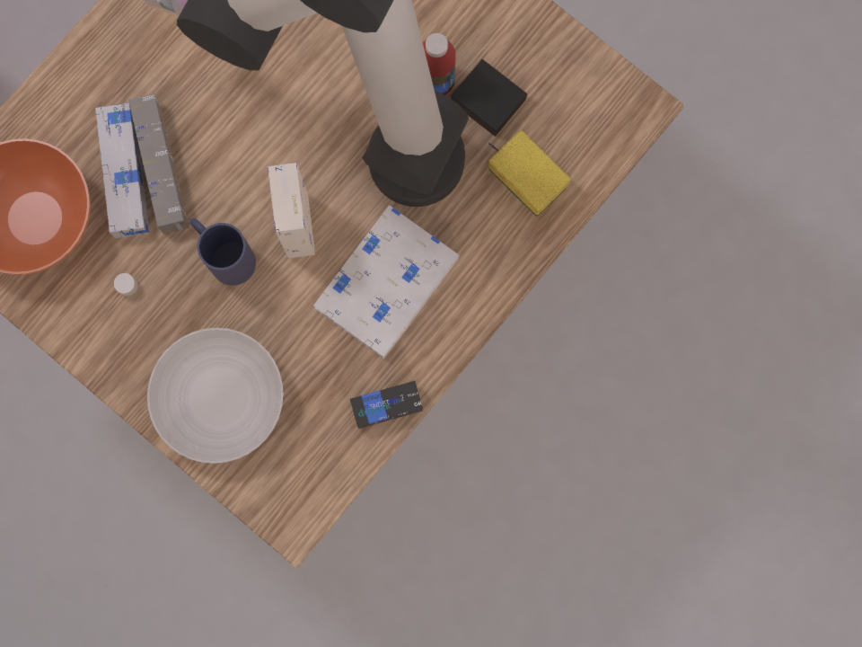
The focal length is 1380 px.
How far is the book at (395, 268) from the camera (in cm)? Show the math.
Real span ≈ 17.9 cm
Opposite edges: (348, 332), (424, 230)
Span in pixels = √((424 − 348)² + (332 − 230)²) = 127 px
Depth = focal length × real span ÷ span in pixels = 1380 × 17.9 ÷ 127 = 194.5 cm
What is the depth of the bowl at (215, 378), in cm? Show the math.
Real span ≈ 18.6 cm
Opposite edges: (215, 328), (215, 463)
Span in pixels = 463 − 328 = 135 px
Depth = focal length × real span ÷ span in pixels = 1380 × 18.6 ÷ 135 = 190.1 cm
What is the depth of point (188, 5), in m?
1.517
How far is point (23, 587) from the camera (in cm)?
265.4
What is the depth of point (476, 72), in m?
1.988
